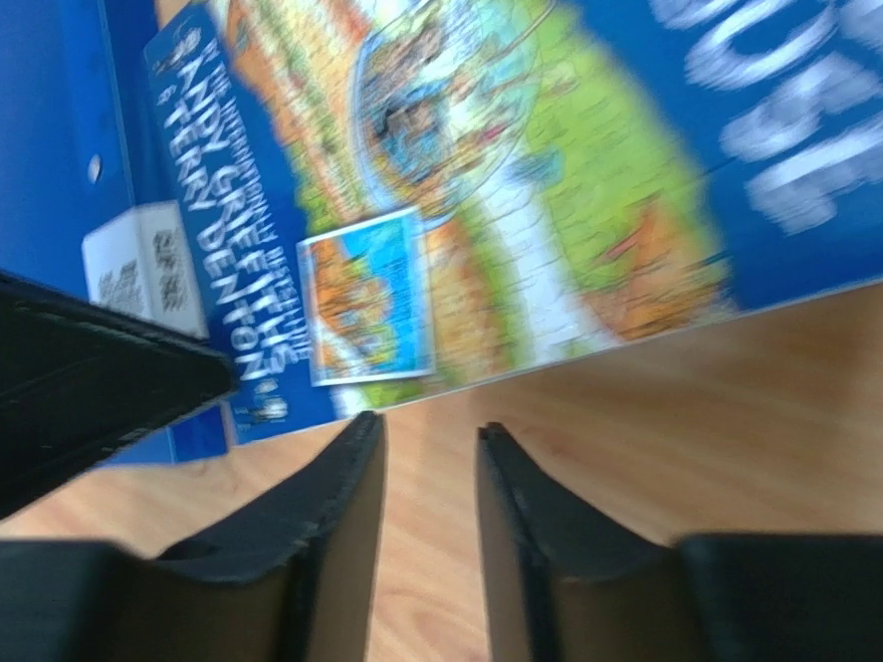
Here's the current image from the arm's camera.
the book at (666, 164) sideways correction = 4 cm right.
